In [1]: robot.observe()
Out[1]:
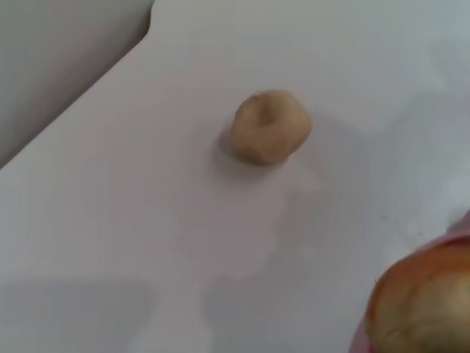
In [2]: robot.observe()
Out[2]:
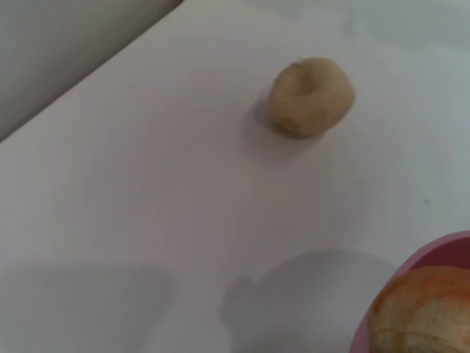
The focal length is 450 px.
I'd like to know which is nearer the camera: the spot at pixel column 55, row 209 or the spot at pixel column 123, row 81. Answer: The spot at pixel column 55, row 209
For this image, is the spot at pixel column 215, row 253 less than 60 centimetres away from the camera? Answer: Yes
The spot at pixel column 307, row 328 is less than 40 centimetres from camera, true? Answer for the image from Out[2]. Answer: Yes
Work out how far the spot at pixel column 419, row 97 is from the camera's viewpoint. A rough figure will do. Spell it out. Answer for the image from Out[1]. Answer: Forty-one centimetres
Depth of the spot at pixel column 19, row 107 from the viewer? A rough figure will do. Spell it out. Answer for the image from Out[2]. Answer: Thirty-five centimetres
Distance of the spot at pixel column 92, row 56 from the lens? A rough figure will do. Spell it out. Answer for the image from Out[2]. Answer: Thirty-eight centimetres
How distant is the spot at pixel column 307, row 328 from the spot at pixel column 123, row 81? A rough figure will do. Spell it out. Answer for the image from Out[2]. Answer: Twenty-three centimetres
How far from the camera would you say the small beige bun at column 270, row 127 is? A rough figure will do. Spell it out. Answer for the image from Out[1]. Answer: Thirty-three centimetres
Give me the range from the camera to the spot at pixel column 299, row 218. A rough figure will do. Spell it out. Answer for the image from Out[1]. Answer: Thirty-four centimetres
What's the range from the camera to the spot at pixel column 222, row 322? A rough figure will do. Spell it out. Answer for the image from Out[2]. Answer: Twenty-six centimetres
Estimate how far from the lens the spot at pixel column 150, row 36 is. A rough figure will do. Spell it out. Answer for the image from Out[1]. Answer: Forty-two centimetres
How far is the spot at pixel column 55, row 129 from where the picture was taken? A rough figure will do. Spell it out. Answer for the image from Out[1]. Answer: Thirty-six centimetres
